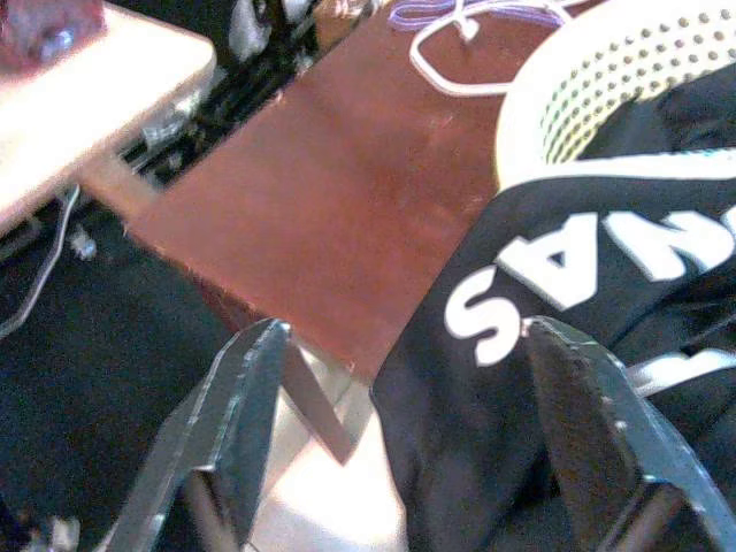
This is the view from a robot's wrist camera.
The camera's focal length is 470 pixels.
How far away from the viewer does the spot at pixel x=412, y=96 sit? 428 millimeters.
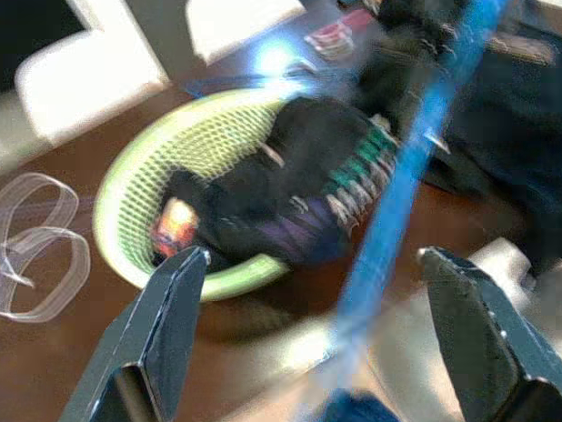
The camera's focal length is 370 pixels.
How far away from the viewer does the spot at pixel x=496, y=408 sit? 69 millimeters.
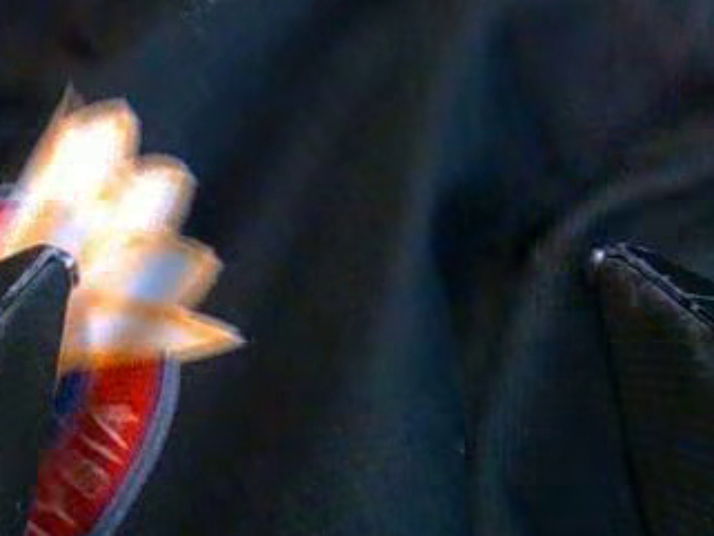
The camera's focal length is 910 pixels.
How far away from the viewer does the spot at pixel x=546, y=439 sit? 103 millimeters.
